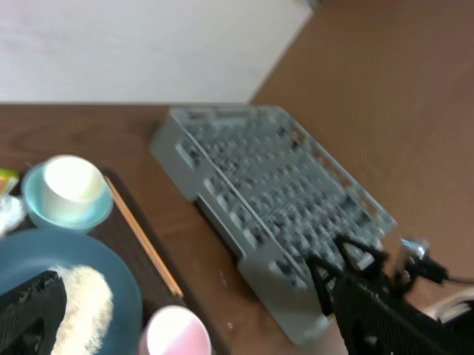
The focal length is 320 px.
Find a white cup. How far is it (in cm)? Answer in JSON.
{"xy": [74, 183], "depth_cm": 43.0}
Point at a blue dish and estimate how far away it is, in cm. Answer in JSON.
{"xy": [35, 249], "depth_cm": 39.3}
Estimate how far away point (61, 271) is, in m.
0.415
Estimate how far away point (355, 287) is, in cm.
8.5
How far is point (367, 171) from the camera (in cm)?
90.4
